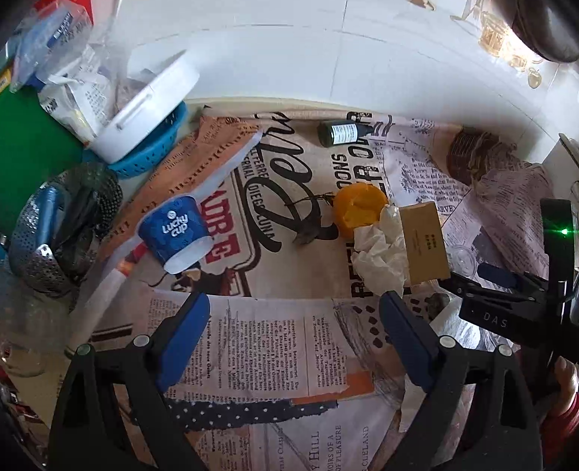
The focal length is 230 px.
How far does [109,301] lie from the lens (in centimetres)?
16.9

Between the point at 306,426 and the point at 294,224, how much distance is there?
0.661 ft

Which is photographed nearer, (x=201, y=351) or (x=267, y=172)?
(x=201, y=351)

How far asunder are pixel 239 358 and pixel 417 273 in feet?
0.567

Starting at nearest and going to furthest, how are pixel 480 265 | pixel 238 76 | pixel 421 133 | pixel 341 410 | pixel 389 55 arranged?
pixel 341 410 < pixel 480 265 < pixel 389 55 < pixel 238 76 < pixel 421 133

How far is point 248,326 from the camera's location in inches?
7.51

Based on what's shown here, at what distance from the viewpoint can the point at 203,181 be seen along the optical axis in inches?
10.44

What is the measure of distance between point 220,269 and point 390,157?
0.286m

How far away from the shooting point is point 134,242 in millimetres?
194

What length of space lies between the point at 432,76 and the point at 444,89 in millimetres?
33

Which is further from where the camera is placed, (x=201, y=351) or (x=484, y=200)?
(x=484, y=200)

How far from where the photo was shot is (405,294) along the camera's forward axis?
21.1 cm

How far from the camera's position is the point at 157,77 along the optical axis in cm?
16.5

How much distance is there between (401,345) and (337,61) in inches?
13.31

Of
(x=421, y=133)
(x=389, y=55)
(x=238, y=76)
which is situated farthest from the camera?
(x=421, y=133)

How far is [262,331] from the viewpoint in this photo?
0.620 ft

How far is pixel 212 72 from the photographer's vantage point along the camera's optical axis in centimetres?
27.2

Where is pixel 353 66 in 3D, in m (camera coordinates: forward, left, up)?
(0.255, -0.090, 0.240)

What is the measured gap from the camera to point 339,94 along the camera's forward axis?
0.298m

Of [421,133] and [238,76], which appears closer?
[238,76]

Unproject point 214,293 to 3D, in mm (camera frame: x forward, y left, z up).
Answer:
(203, 70, -54)

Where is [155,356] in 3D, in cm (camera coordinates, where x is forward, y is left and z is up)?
(6.4, 4.8, -4.3)

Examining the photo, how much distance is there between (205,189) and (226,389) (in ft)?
0.710
